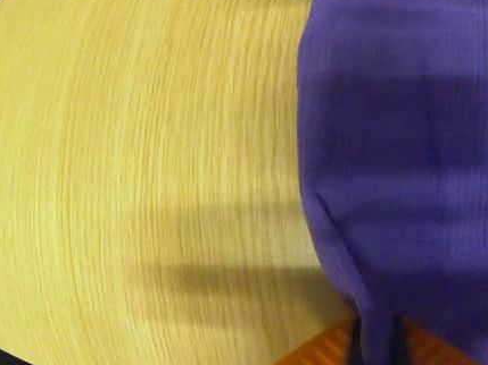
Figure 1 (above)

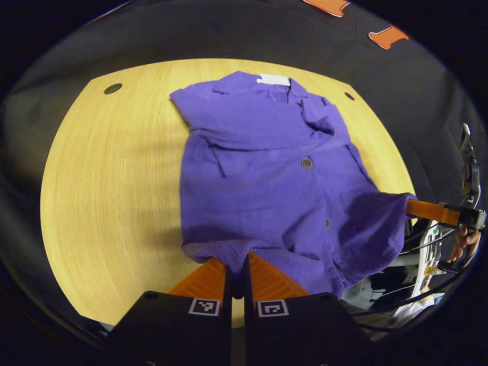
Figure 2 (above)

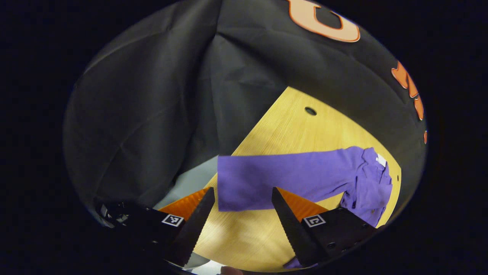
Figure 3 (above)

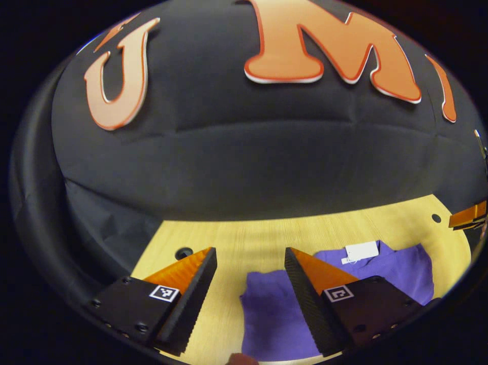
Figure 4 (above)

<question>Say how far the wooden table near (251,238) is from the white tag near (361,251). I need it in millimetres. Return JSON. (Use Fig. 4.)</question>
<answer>{"estimate_mm": 293}</answer>
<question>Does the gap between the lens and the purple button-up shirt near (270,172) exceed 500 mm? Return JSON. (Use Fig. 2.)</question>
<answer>{"estimate": false}</answer>
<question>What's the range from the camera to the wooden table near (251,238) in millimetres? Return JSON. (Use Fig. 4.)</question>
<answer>{"estimate_mm": 415}</answer>
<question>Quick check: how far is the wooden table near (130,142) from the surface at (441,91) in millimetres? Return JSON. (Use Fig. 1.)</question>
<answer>{"estimate_mm": 153}</answer>
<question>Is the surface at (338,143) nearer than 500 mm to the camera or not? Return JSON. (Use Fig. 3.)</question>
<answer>{"estimate": true}</answer>
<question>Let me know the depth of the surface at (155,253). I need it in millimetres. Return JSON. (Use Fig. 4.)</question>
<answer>{"estimate_mm": 389}</answer>
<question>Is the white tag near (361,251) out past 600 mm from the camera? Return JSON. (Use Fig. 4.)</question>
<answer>{"estimate": false}</answer>
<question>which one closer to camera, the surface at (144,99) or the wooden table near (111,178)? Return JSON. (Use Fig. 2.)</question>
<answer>{"estimate": "wooden table near (111,178)"}</answer>
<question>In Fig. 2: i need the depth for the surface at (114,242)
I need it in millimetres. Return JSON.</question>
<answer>{"estimate_mm": 198}</answer>
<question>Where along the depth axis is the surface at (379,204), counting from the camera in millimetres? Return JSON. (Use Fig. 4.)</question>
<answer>{"estimate_mm": 357}</answer>
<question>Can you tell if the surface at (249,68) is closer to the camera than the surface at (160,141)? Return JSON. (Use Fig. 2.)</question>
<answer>{"estimate": false}</answer>
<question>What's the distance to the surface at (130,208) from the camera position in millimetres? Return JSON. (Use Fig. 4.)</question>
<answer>{"estimate_mm": 470}</answer>
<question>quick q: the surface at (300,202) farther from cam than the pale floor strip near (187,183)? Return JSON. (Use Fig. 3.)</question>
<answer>{"estimate": false}</answer>
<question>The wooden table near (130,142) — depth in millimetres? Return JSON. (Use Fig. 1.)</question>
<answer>{"estimate_mm": 186}</answer>
